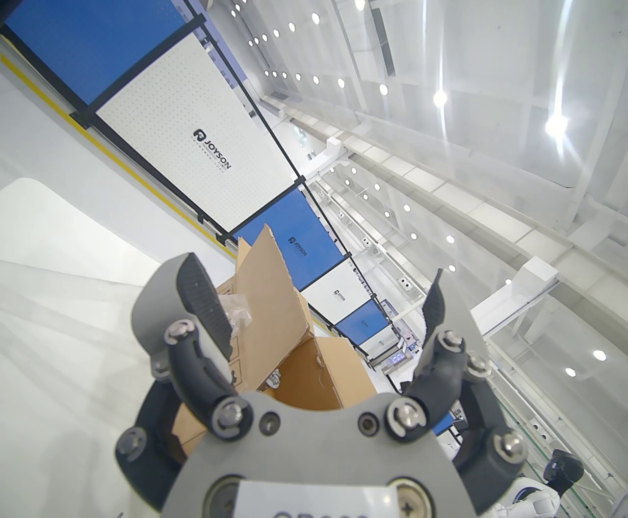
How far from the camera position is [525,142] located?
4.555 m

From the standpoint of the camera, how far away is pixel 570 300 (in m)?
4.577

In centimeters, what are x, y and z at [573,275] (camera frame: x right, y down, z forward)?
(517.1, 33.7, 438.9)

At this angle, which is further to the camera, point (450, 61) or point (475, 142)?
point (475, 142)

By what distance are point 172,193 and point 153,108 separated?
0.737 m

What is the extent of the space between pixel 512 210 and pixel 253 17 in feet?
33.183

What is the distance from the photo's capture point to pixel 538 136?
13.989 ft

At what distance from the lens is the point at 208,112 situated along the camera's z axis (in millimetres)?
1892

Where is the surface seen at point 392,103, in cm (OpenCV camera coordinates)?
(209.3, -450.2, 662.0)

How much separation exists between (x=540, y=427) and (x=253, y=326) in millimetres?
9964

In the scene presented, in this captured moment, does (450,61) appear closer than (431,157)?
Yes

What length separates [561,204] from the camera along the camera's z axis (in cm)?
461.8

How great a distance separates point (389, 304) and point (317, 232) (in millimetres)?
4898

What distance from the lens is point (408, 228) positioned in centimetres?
812.6

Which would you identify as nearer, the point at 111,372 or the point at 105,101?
the point at 111,372

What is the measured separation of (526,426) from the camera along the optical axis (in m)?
6.258

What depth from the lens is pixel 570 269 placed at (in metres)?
4.481

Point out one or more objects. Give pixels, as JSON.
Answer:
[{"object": "box", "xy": [295, 352]}]
